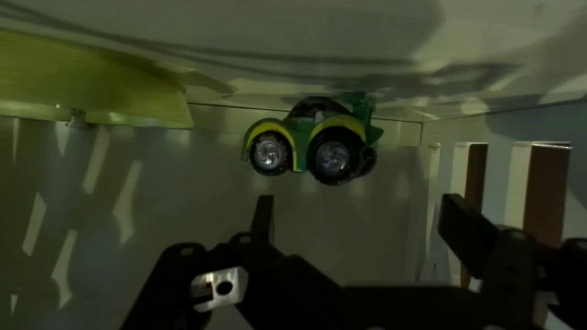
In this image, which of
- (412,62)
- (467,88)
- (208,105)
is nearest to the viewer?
(412,62)

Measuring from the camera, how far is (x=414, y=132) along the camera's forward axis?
0.305 meters

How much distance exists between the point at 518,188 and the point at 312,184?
159 millimetres

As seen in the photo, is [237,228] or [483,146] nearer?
[483,146]

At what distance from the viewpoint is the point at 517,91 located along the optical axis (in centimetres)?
14.4

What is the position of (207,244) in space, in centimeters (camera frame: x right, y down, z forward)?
(-7.9, 6.9, 30.1)

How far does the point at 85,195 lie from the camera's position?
11.29 inches

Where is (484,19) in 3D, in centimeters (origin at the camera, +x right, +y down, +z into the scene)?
(4.2, -3.2, 7.4)

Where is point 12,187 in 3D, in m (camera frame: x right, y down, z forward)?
(-0.236, 0.017, 0.280)

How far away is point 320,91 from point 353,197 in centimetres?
15.1

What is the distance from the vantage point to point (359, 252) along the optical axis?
316 mm

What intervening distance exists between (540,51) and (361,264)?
258 mm

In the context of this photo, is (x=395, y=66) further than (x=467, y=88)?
No

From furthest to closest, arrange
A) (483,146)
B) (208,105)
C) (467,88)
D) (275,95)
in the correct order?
(208,105), (483,146), (275,95), (467,88)

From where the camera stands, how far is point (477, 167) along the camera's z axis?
24.4cm

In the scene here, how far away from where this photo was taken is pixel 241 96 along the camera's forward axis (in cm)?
22.4

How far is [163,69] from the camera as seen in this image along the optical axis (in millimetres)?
154

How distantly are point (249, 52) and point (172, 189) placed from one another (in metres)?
0.211

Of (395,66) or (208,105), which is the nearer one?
(395,66)

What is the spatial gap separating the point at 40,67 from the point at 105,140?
0.606ft

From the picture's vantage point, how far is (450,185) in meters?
0.260

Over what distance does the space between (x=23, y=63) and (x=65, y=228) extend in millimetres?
221

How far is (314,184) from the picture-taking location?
0.307 m
